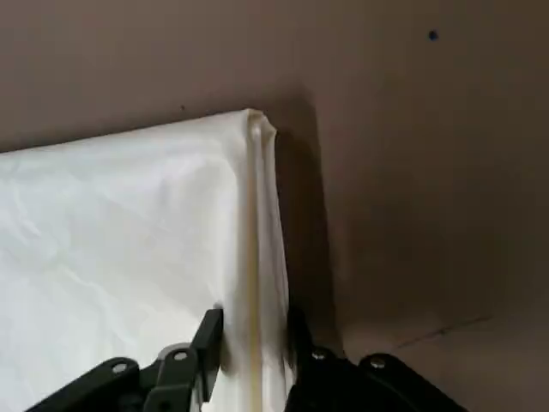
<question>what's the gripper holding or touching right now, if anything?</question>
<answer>Looks like the folded white fabric's edge</answer>
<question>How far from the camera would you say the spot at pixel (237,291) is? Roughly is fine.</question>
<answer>The spot at pixel (237,291) sits 131 millimetres from the camera.</answer>
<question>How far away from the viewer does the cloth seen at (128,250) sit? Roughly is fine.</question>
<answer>The camera sees the cloth seen at (128,250) at a depth of 161 millimetres.</answer>
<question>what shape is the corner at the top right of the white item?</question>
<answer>It's roughly a right angle with a slightly rounded tip.</answer>
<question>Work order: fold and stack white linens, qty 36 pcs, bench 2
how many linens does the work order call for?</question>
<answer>36 pcs</answer>
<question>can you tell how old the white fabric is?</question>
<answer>No, its age can't be told from the photo.</answer>
